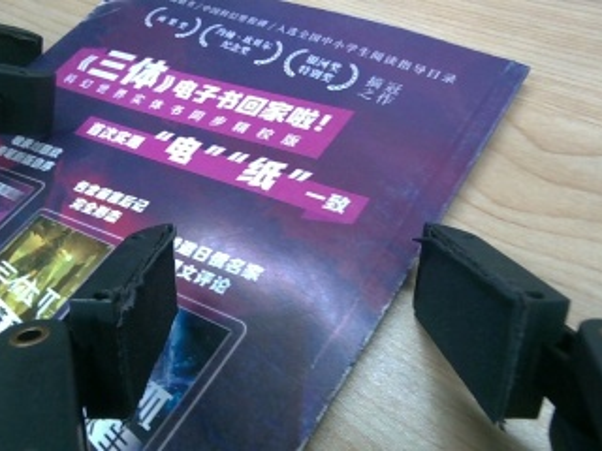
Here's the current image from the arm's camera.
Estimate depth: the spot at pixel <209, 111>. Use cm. Depth: 14.7 centimetres.
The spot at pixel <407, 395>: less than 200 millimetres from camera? yep
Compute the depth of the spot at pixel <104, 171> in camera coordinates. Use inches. About 5.5 inches.
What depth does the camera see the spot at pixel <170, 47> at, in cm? 16.9 centimetres or so.
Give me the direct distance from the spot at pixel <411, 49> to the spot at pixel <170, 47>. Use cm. 9.7 centimetres or so.
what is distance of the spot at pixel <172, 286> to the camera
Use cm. The camera is 8.7 centimetres from the spot at pixel <172, 286>.
